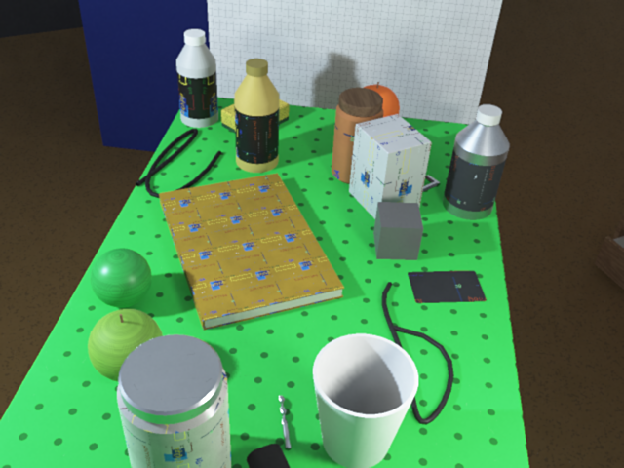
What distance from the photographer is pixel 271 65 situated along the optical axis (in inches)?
52.11

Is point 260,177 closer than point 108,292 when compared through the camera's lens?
No

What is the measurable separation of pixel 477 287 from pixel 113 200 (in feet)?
5.53

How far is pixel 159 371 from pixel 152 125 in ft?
6.59

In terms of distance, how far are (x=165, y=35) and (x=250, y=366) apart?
172.6 cm

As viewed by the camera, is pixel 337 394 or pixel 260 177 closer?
pixel 337 394

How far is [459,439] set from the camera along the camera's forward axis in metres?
0.67

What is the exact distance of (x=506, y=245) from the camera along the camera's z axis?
2.19 metres

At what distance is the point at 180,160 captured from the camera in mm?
1013

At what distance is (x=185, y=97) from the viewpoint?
1.06 m

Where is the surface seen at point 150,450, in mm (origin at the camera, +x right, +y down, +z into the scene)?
(-125, 168, 533)

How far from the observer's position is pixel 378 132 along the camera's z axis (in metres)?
0.89

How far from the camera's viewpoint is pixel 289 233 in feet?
2.85

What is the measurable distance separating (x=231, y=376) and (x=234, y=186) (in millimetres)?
316

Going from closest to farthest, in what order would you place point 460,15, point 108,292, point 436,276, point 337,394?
point 337,394 → point 108,292 → point 436,276 → point 460,15

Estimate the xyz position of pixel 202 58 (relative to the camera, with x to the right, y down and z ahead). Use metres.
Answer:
(-0.164, -0.261, 1.025)

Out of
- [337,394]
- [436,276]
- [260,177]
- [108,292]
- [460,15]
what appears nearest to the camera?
[337,394]

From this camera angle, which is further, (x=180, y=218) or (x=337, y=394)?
(x=180, y=218)

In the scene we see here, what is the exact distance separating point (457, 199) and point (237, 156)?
1.054 feet

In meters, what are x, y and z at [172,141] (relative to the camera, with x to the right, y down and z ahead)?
(-0.212, -0.140, 1.041)

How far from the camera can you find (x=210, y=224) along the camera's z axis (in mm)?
876

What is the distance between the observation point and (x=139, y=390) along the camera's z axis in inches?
20.51

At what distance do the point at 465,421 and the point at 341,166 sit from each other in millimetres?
416
